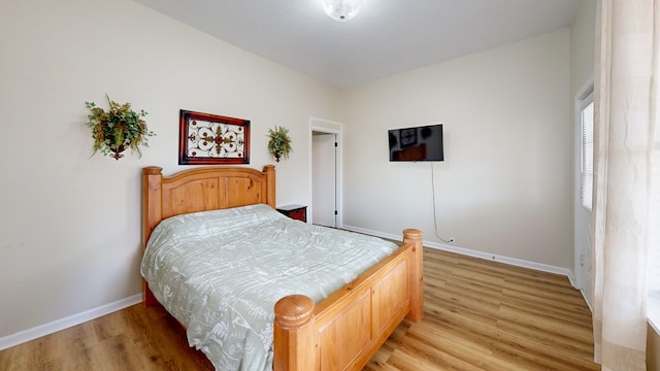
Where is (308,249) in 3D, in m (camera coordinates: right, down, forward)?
(-0.17, 0.53, 2.05)

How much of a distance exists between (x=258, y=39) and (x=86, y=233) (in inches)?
104

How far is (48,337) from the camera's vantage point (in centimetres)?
192

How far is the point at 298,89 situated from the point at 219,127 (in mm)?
1595

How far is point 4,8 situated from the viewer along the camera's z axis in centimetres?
178

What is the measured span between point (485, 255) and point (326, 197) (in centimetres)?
291

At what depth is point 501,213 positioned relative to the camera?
329cm

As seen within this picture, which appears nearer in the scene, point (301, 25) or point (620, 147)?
point (620, 147)

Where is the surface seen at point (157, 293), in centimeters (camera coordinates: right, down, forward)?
(-135, 84, 195)

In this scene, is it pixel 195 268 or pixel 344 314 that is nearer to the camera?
pixel 344 314

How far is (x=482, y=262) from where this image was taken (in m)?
3.31

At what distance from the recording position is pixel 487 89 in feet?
11.0

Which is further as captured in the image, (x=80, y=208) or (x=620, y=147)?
(x=80, y=208)

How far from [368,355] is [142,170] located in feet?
8.24

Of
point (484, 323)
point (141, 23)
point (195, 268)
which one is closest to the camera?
point (195, 268)

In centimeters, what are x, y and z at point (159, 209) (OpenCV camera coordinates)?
(-164, 23, 240)

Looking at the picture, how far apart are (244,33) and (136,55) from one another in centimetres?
112

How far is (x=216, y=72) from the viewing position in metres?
3.00

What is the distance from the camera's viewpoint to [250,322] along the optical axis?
47.1 inches

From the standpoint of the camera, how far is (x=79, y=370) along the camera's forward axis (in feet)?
5.24

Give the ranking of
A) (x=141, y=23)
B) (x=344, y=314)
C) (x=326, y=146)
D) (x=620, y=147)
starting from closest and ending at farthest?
(x=620, y=147) → (x=344, y=314) → (x=141, y=23) → (x=326, y=146)

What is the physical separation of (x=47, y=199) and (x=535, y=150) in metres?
4.85

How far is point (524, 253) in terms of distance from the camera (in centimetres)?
315
